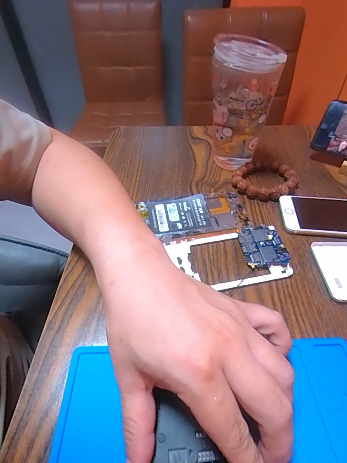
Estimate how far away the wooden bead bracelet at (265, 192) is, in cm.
37.5
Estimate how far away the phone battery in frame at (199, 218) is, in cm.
33.3
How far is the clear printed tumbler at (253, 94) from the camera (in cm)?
37.2
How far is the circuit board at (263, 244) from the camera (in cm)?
29.9
